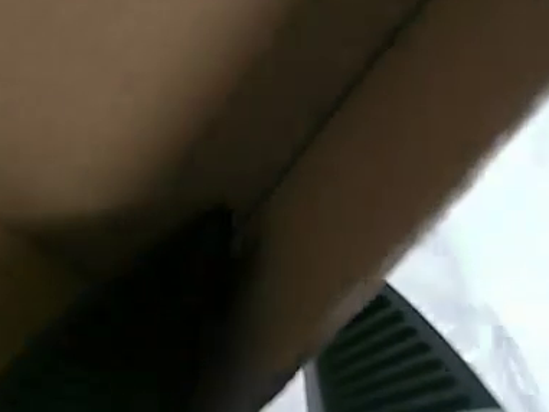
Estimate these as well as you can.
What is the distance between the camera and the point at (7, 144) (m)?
0.13 m.
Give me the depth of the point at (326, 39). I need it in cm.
12 cm.
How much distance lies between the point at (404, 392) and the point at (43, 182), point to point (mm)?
81 mm.
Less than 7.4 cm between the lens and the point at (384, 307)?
No.
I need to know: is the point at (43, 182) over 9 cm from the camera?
Yes.
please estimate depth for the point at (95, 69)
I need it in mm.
122 mm.
